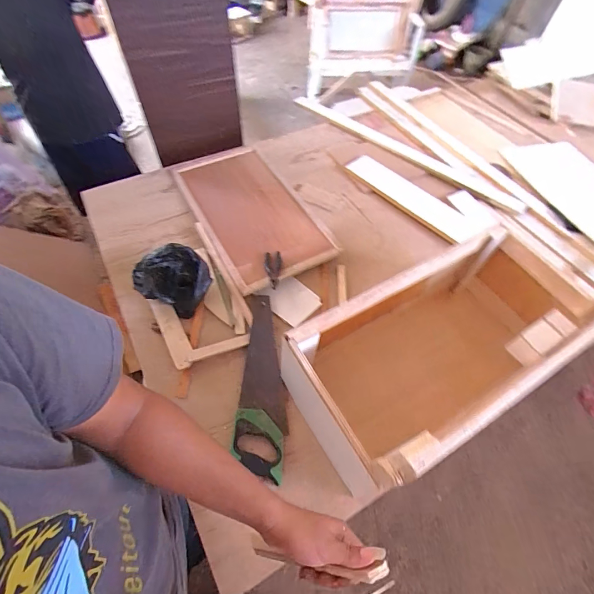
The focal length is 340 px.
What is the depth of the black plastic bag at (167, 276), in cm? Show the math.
Edges: (136, 263), (203, 300)
True size ≈ 20.2 cm
Apparent size = √((203 − 136)² + (300 − 263)²) = 77 px
Distance from the camera = focal length × true size ÷ apparent size = 340 × 20.2 ÷ 77 = 89.2 cm
